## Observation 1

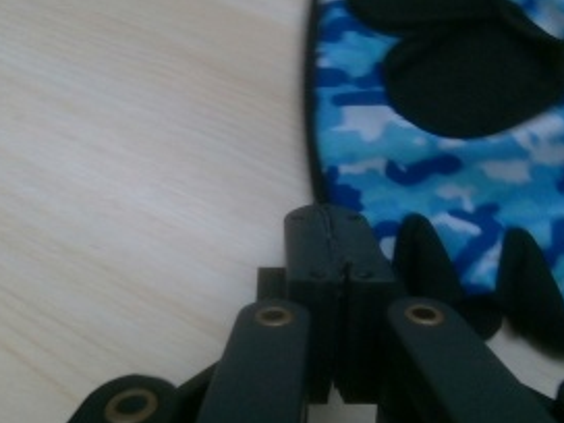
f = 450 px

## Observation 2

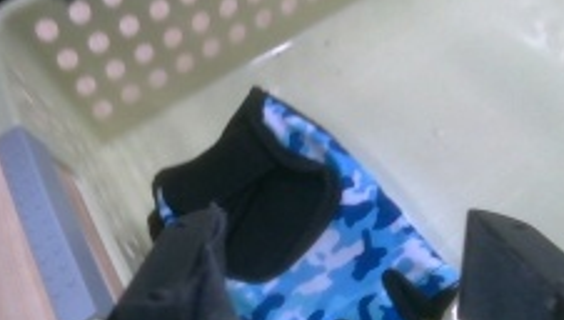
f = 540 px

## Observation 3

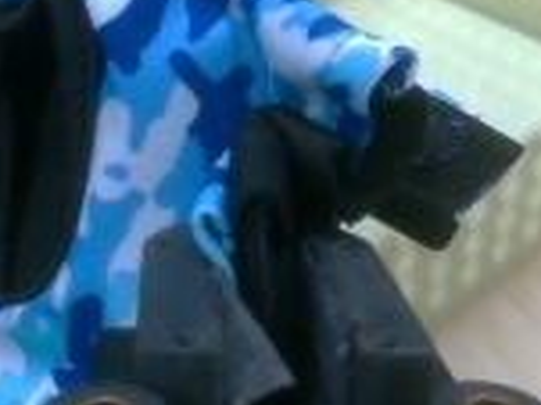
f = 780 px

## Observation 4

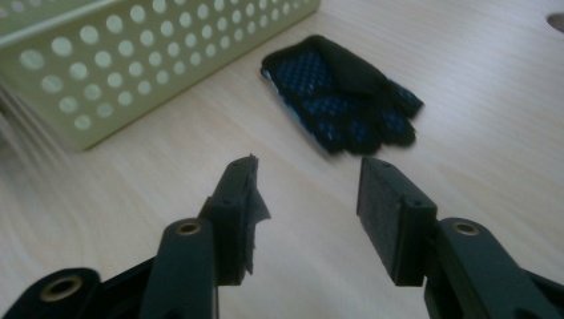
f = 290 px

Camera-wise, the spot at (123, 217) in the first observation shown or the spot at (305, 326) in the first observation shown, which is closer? the spot at (305, 326) in the first observation shown
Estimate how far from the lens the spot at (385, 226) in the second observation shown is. 7.7 in
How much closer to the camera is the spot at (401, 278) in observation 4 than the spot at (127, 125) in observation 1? 2.3 in
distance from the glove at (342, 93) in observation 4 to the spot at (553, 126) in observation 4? 6.1 in
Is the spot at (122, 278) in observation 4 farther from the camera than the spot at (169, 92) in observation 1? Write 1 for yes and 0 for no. 0
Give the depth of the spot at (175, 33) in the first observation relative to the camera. 5.7 in
